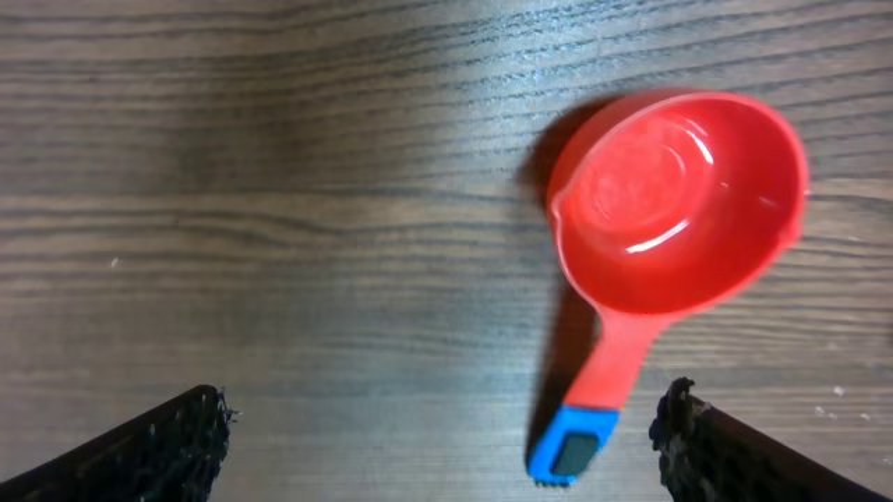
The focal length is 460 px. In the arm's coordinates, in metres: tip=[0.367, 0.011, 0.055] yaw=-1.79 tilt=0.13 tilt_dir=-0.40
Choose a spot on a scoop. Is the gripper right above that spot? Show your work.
Scoop: pixel (680, 175)
Spot straight below the gripper: (441, 288)
Offset right in the picture ≈ 0.072 m
Offset up in the picture ≈ 0.042 m
Picture right, in the arm's axes = (cos(yaw), sin(yaw)) = (cos(-1.79), sin(-1.79)) = (-0.217, -0.976)
Picture up, in the arm's axes = (-sin(yaw), cos(yaw)) = (0.976, -0.217)
Move = offset right · picture right + offset up · picture up = 0.072 · (-0.217, -0.976) + 0.042 · (0.976, -0.217) = (0.025, -0.079) m
Target = tip + move = (0.367, 0.011) + (0.025, -0.079) = (0.392, -0.068) m
Length of the move = √(0.025² + (-0.079)²) = 0.083 m
Lined up (within 0.02 m)? 0.083 ≥ 0.02, so no
